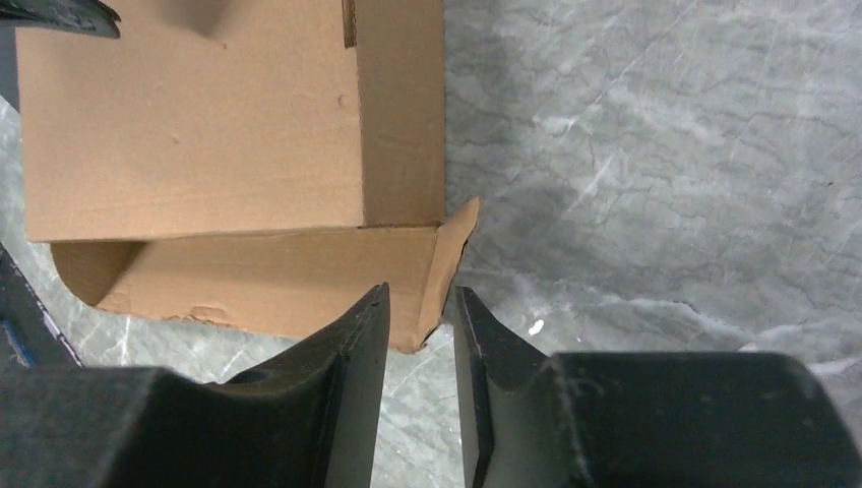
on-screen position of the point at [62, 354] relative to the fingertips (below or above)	Below
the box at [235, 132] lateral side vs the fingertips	Left
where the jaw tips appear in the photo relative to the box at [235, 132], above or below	Below
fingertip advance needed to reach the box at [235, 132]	6 cm
